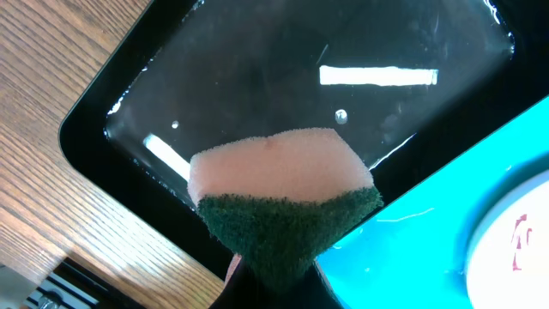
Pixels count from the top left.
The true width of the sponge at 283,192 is 4.6 cm.
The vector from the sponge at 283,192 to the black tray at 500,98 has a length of 18.3 cm.
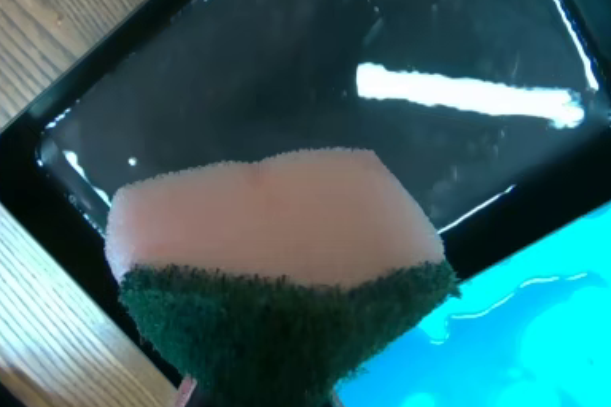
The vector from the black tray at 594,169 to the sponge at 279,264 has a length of 23.3 cm.
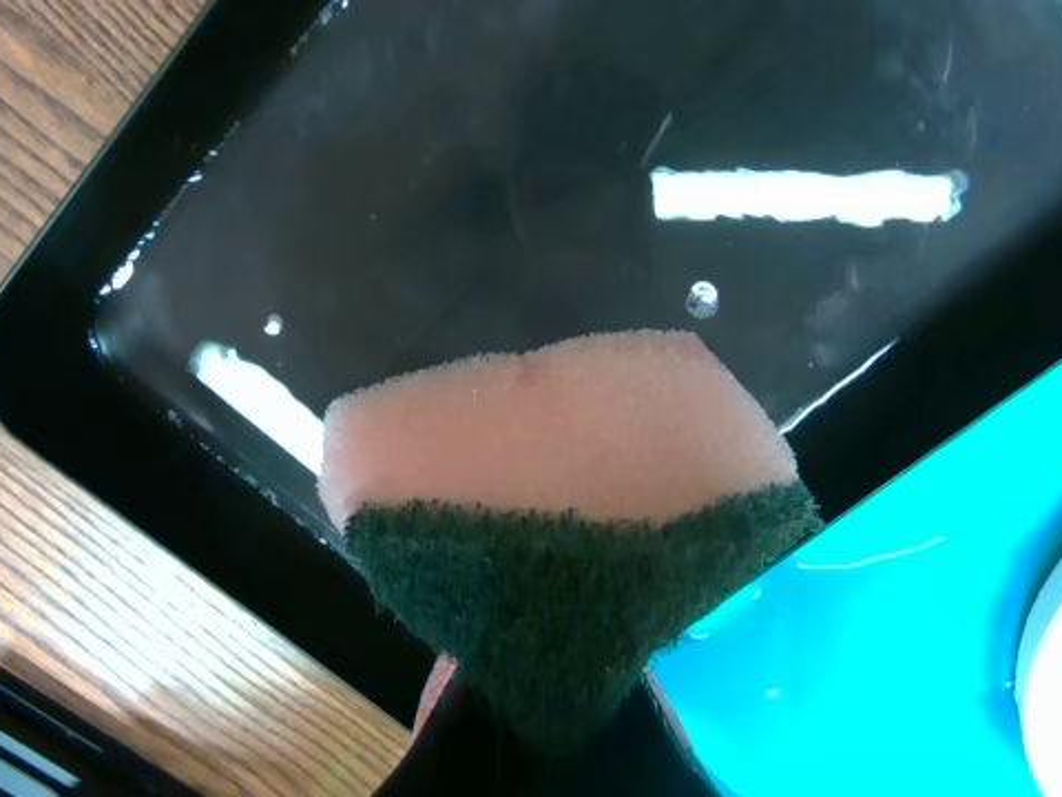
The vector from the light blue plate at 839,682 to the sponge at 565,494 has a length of 23.3 cm.
